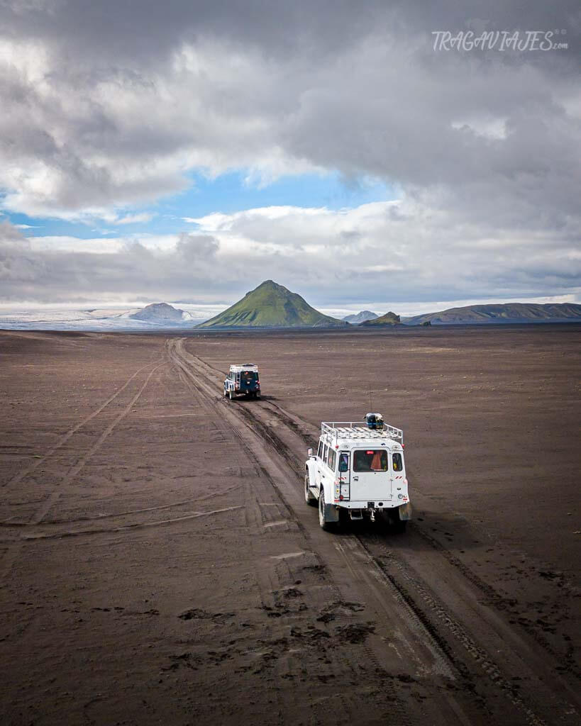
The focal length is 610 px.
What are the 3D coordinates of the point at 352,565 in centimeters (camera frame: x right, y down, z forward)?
(153, 497, 1503)

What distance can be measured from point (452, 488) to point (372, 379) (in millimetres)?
36563

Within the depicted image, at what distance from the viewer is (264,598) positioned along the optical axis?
43.9ft

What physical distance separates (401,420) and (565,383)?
23669 millimetres

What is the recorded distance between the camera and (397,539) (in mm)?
16984

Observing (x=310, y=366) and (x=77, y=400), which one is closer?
(x=77, y=400)

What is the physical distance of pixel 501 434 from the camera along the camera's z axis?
30984 mm

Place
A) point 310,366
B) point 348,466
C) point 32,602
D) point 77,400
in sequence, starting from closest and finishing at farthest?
1. point 32,602
2. point 348,466
3. point 77,400
4. point 310,366

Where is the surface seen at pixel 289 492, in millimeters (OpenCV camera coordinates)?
(-25, 4555, 21547)

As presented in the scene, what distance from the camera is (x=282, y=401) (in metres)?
44.8

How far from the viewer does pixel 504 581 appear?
14156mm

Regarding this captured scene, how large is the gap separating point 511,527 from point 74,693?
42.0ft

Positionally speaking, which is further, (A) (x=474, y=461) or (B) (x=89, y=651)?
(A) (x=474, y=461)

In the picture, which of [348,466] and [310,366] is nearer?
[348,466]

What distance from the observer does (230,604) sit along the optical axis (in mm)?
13109

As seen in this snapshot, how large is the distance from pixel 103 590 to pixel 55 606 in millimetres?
1099

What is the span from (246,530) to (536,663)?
29.2 feet

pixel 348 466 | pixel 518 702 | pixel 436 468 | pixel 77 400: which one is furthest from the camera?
pixel 77 400

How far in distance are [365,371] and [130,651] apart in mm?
57993

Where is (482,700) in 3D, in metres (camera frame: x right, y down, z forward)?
(3.03, 5.32, 9.64)

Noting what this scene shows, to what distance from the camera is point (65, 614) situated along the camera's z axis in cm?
1267

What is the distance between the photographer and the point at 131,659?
10969 mm

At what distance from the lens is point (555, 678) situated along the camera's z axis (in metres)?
10.2
